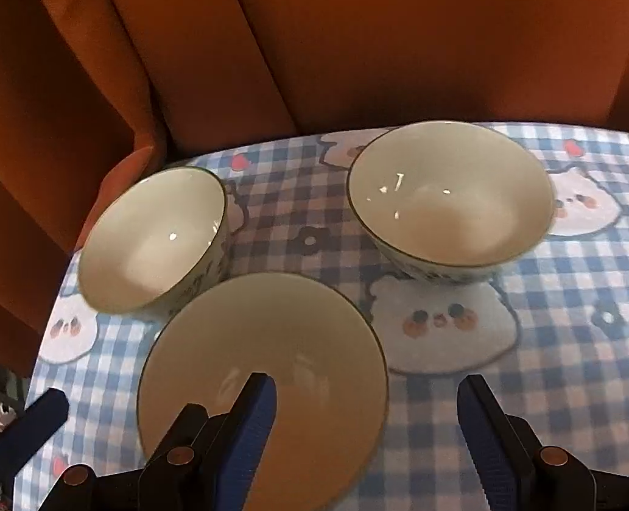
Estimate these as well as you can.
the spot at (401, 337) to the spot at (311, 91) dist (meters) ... 0.238
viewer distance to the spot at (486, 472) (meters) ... 0.070
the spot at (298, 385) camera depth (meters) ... 0.195
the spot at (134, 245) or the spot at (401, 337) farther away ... spot at (134, 245)
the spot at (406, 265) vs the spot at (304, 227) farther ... spot at (304, 227)
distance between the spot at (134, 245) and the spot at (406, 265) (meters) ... 0.214
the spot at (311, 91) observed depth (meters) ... 0.331
